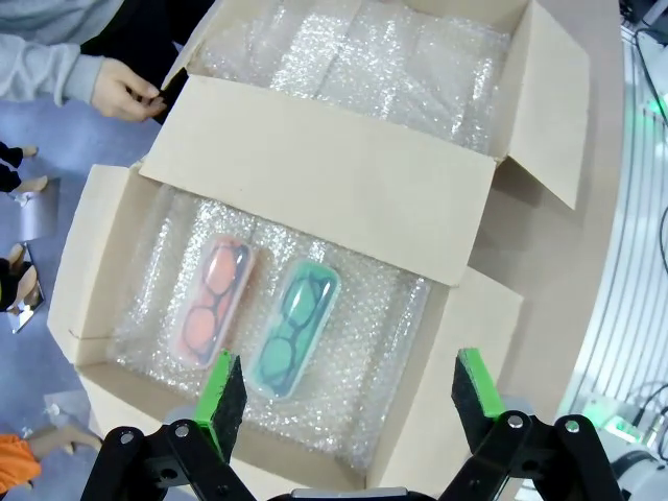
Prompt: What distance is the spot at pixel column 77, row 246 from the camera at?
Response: 38.6 cm

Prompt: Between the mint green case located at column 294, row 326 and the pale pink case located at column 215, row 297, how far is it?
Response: 11.1 cm

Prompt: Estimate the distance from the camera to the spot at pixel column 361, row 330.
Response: 41.9 cm

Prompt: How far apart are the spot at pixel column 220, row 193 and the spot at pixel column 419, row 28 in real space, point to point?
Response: 35.4 cm

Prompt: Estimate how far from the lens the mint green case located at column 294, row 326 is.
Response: 39.8 cm

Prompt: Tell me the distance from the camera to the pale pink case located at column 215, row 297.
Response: 43.8 cm

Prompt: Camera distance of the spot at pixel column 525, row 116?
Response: 33.3 cm

